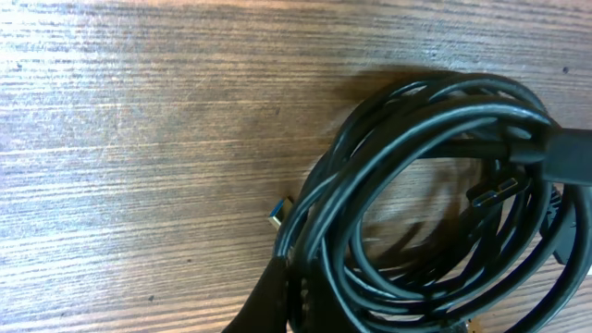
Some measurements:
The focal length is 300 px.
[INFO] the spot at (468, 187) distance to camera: 15.6 cm
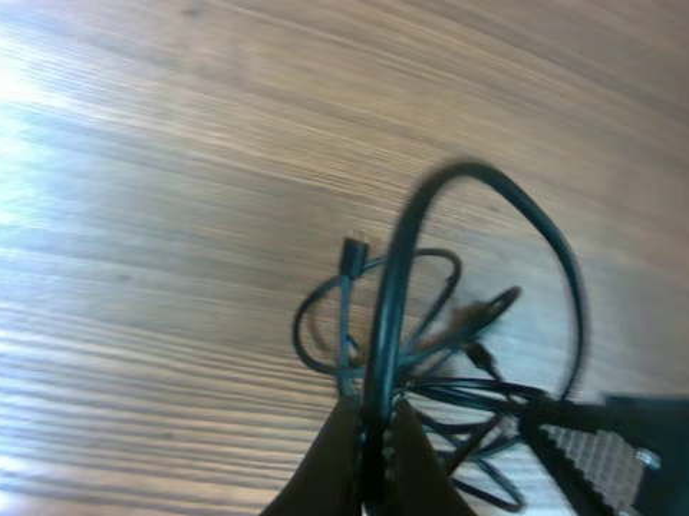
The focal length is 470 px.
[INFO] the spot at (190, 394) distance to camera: 32.2 cm
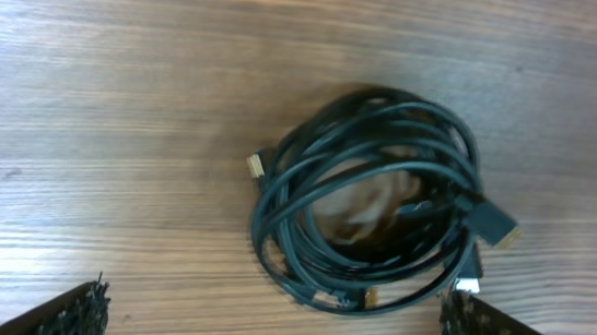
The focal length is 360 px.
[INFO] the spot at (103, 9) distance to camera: 15.4 cm
